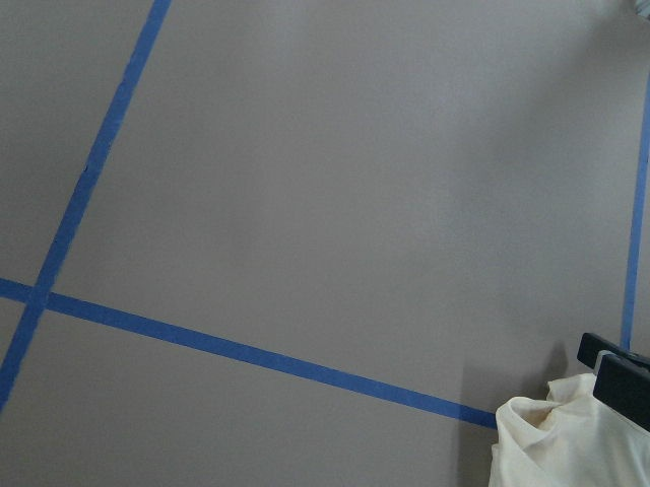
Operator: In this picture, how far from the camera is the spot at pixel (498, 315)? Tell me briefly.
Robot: I'd say 33.6 centimeters.
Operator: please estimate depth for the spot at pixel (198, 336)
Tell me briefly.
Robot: It's about 28.3 centimeters away.
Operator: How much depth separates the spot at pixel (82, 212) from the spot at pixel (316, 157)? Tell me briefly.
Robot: Depth difference is 4.3 centimeters.
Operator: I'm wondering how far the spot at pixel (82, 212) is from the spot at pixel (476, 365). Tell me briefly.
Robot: Straight line: 27.1 centimeters.
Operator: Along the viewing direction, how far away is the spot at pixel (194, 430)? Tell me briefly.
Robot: About 27.3 centimeters from the camera.
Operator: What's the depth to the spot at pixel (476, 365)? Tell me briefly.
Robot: Approximately 32.5 centimeters.
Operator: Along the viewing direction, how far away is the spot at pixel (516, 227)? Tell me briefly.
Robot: Close to 35.2 centimeters.
